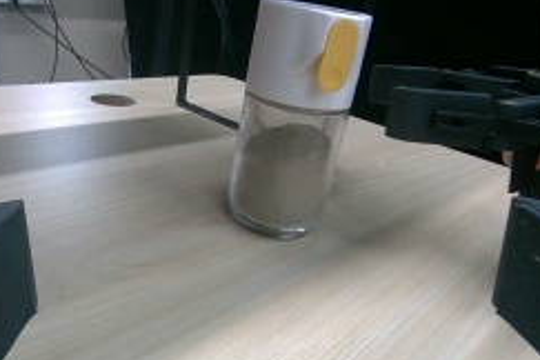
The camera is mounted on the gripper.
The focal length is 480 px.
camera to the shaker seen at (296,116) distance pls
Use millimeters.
286 mm
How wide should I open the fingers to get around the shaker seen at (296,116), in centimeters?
6.4 cm
